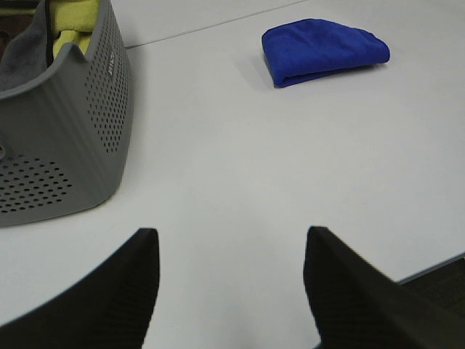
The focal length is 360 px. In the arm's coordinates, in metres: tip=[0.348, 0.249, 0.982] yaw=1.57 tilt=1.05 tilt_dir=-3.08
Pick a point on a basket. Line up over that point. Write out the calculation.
Basket: pixel (65, 139)
Going straight down, the gripper lands: below the image
Offset right in the image ≈ -0.173 m
Offset up in the image ≈ 0.187 m
Image right, in the arm's axes = (cos(yaw), sin(yaw)) = (cos(1.57), sin(1.57)) = (0.001, 1.000)
Image up, in the arm's axes = (-sin(yaw), cos(yaw)) = (-1.000, 0.001)
Move = offset right × image right + offset up × image up = -0.173 × (0.001, 1.000) + 0.187 × (-1.000, 0.001) = (-0.187, -0.173) m
New position = tip + move = (0.348, 0.249) + (-0.187, -0.173) = (0.161, 0.076) m
Distance to move = √((-0.187)² + (-0.173)²) = 0.255 m
Lined up already (within 0.02 m)? 0.255 ≥ 0.02, so no
